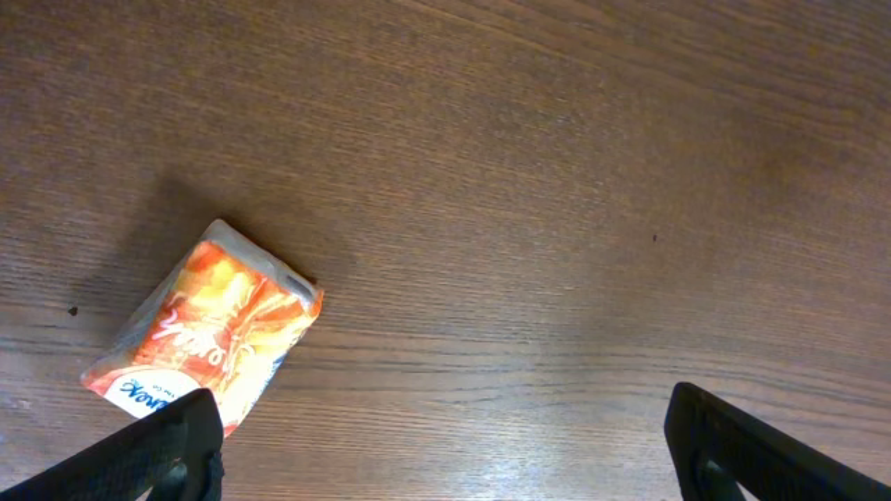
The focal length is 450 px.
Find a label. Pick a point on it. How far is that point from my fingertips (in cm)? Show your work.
Where the fingertips would meet: at (442, 411), depth ≈ 9.5 cm
Label: at (144, 390), depth ≈ 16.4 cm
Ahead = object depth - fingertip depth = 16.4 - 9.5 = 6.9 cm
Right of the fingertips ≈ -11.0 cm
Down from the fingertips ≈ 1.7 cm
Straight-line distance = √(ahead² + right² + down²) = √(6.9² + (-11.0)² + 1.7²) = 13.1 cm
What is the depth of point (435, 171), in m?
0.195
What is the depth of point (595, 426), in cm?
24.9
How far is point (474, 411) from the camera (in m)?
0.229
